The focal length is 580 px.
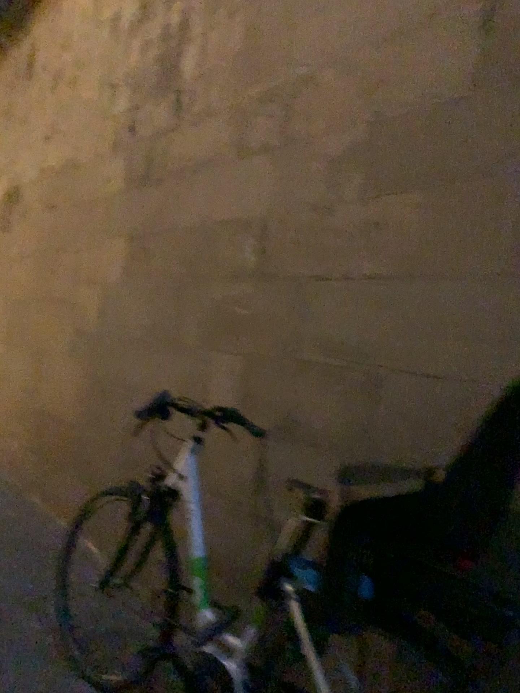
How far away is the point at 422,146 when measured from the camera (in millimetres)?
1782

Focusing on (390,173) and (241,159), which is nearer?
(390,173)

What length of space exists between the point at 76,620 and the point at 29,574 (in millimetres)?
536

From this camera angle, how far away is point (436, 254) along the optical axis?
170cm

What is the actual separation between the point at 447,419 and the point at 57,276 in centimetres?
307

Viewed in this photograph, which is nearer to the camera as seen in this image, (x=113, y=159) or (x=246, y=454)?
(x=246, y=454)

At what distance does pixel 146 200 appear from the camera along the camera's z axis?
10.1 ft

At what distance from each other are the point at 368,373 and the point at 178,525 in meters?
1.18

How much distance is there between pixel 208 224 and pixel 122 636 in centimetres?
177

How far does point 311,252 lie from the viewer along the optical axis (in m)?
2.10

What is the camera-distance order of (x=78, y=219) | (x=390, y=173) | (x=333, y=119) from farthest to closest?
(x=78, y=219)
(x=333, y=119)
(x=390, y=173)

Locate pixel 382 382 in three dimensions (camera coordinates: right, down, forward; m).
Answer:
(0.38, 0.13, 1.80)

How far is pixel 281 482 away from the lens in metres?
2.08

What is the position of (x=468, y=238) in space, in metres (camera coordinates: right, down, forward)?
(0.59, -0.28, 1.62)

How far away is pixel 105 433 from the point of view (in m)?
3.15

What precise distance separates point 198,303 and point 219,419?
64 cm

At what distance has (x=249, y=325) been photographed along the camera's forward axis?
234 cm

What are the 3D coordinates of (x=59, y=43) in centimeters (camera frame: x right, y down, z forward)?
(-152, -225, 440)

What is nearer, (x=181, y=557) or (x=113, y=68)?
(x=181, y=557)

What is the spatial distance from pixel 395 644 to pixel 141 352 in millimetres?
1808

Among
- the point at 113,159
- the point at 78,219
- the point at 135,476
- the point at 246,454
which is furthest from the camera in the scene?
the point at 78,219

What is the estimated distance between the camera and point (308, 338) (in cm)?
207

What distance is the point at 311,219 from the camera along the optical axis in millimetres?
2121
